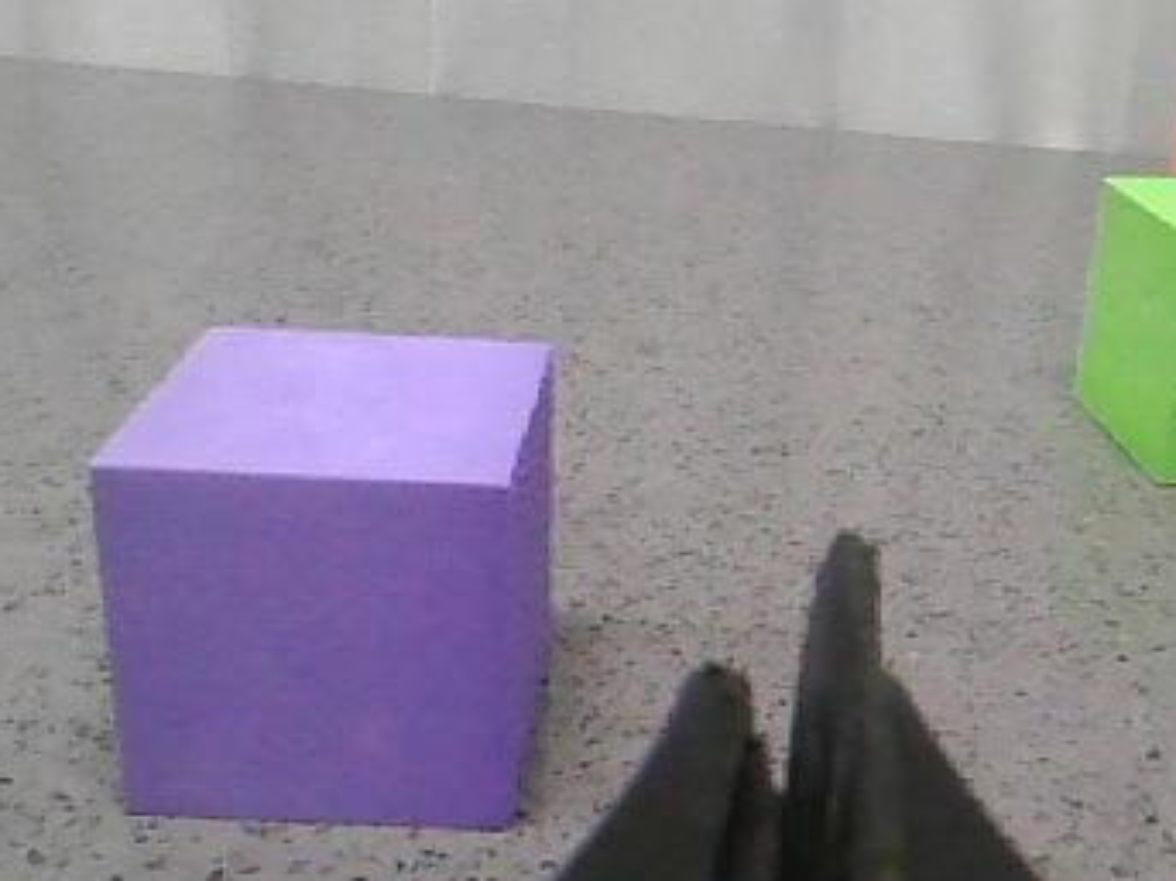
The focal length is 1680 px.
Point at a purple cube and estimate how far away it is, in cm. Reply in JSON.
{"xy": [334, 574], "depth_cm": 24.4}
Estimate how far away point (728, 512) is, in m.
0.375
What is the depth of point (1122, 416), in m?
0.428
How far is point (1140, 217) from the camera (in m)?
0.415
